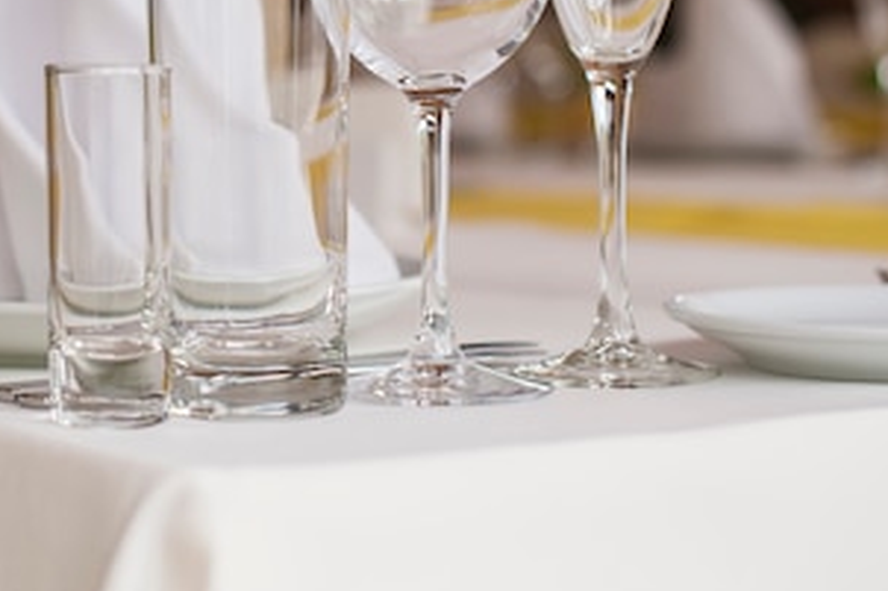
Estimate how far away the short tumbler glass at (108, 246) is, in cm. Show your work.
Edge pixels: (108, 64), (110, 425)
True size ~ 14.3 cm
Size in the image = sqrt((110 - 108)**2 + (425 - 64)**2) = 361 px
Focal length ~ 2480 px
Depth = focal length * true size / size in the image = 2480 * 14.3 / 361 = 98.2 cm
